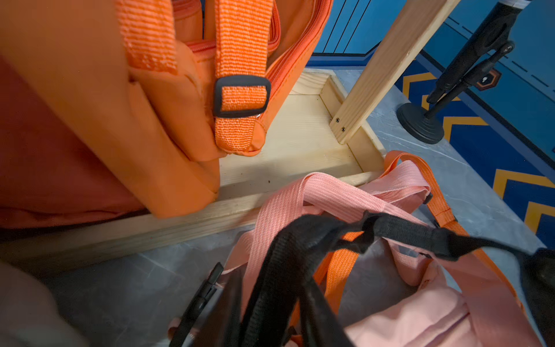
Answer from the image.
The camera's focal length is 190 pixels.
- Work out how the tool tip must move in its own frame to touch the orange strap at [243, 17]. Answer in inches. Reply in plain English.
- The hand-frame displacement from the fingertips to the orange strap at [243, 17] is 0.5 inches to the left, 4.2 inches up and 1.8 inches forward.
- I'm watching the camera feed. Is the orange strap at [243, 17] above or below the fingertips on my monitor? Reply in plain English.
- The orange strap at [243, 17] appears above the fingertips in the photo.
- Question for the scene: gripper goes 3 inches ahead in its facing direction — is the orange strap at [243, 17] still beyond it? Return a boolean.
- false
